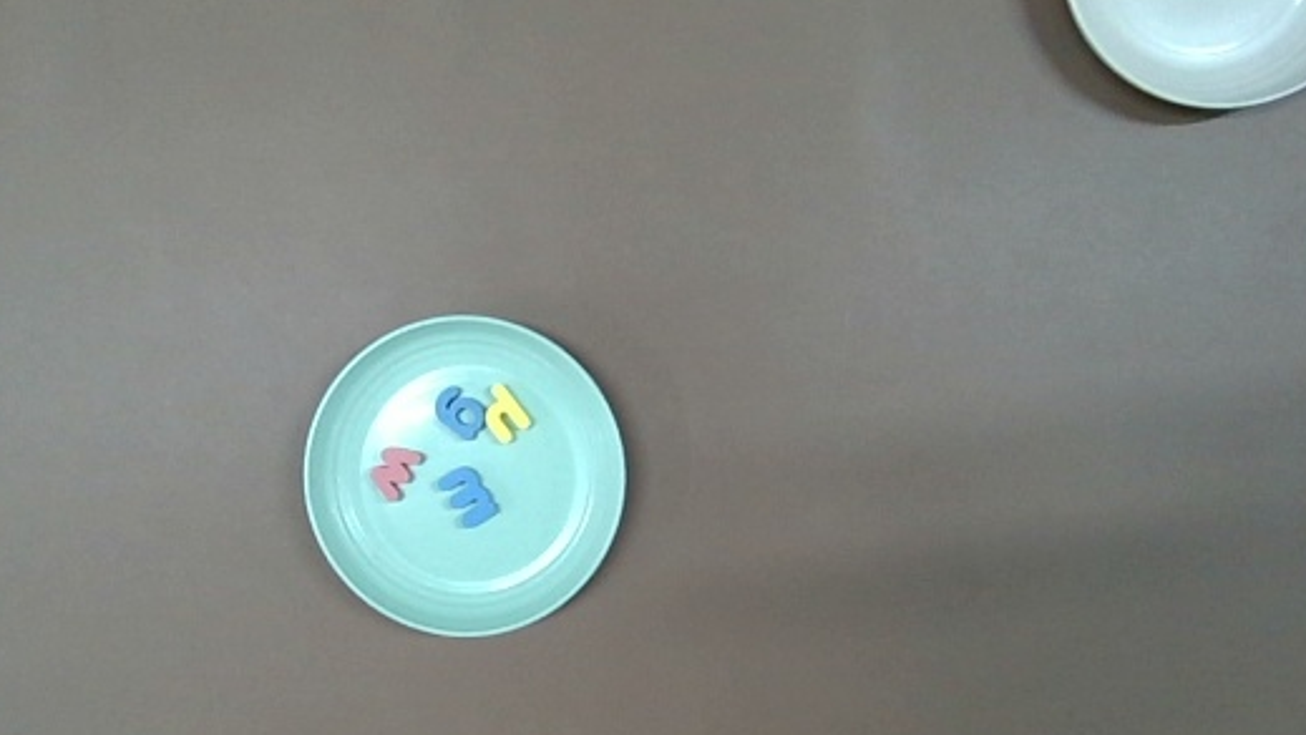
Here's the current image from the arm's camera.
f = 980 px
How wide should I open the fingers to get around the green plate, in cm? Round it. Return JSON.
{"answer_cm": 20}
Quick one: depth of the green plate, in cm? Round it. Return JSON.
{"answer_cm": 63}
